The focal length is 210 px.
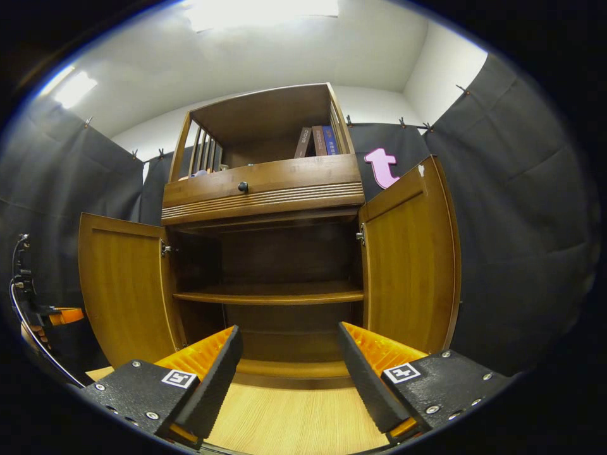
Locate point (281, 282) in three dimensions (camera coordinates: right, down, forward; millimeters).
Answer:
(-94, 276, 867)

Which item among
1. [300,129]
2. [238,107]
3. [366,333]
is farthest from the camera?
[300,129]

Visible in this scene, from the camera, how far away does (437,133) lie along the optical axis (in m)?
1.05

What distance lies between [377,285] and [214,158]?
971 mm

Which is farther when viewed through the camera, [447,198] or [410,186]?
[410,186]

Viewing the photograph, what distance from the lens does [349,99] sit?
1953 millimetres

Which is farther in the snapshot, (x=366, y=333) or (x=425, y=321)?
(x=425, y=321)

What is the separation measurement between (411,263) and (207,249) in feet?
2.61

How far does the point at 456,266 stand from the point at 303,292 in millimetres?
492

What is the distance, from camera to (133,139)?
70.32 inches

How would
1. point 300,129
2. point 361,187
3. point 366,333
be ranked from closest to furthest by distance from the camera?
point 366,333
point 361,187
point 300,129

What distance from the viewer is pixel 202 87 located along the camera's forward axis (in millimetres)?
1676

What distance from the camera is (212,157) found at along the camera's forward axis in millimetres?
898

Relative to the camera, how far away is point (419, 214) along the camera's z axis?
0.23 metres

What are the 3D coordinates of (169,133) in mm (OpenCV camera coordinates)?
(-1562, -1313, 1792)

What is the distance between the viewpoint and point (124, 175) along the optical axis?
37.66 inches

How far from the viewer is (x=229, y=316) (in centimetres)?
88.0

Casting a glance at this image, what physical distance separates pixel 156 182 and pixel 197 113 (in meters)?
0.67

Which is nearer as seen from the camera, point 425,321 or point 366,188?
point 425,321

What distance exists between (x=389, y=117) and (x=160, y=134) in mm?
2737

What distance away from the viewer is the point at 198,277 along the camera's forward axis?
2.294 feet

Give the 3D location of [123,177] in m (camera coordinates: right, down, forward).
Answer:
(-1.226, -0.407, 0.949)

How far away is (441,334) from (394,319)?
0.14 metres
